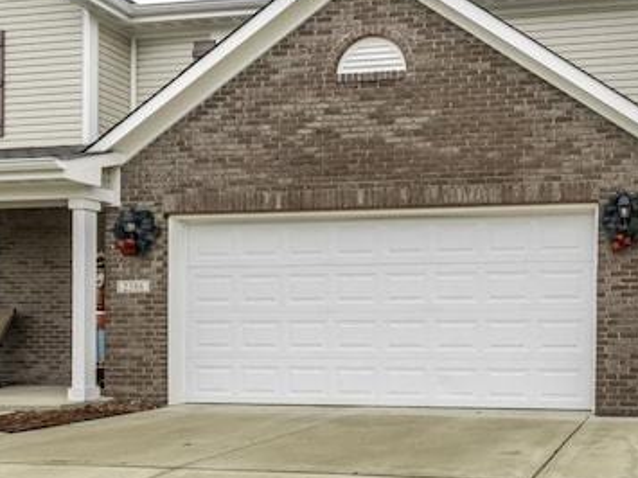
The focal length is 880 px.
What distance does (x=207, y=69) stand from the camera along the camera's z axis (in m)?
11.4

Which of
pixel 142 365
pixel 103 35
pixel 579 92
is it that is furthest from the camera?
pixel 103 35

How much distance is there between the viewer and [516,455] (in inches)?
285

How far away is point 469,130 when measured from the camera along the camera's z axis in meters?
10.5

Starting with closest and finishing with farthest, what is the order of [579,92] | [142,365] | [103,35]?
1. [579,92]
2. [142,365]
3. [103,35]

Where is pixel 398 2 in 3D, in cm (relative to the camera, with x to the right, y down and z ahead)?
(98, -290, 1087)

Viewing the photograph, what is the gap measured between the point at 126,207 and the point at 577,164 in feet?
19.3

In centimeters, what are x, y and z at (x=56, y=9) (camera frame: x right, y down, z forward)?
(-389, -342, 1380)

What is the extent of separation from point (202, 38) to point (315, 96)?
3730 millimetres

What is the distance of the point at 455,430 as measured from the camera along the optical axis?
8791 mm

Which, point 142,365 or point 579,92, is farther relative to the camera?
point 142,365

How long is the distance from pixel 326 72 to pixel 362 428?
15.0 feet

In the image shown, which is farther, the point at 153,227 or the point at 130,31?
the point at 130,31

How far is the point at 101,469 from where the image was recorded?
7110 mm

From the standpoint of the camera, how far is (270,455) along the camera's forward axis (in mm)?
7576

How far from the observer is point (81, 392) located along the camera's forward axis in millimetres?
11795

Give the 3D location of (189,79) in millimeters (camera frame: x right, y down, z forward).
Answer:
(-1610, -2000, 11409)

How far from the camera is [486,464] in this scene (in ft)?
22.5

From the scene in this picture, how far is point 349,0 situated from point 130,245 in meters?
4.22

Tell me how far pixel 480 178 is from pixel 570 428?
3.22 metres

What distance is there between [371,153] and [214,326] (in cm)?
308

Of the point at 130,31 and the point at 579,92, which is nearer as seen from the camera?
the point at 579,92

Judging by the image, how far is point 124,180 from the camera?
39.5 ft
